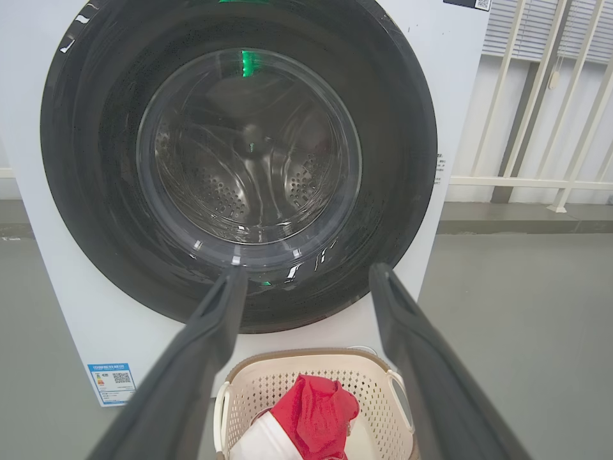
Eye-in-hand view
Say the depth of the basket located at (x=375, y=377). Answer in mm.
537

Say the depth of point (x=583, y=63). Answer in mm.
1129

Say the depth of point (x=221, y=82). Answer in mm.
367

Say the depth of point (x=80, y=144). Answer in mm.
330

Say the depth of point (x=191, y=132). Answer in mm.
401

Say the depth of point (x=502, y=173). Answer in mm.
1484

Depth reading at point (x=490, y=280) (mm)?
980

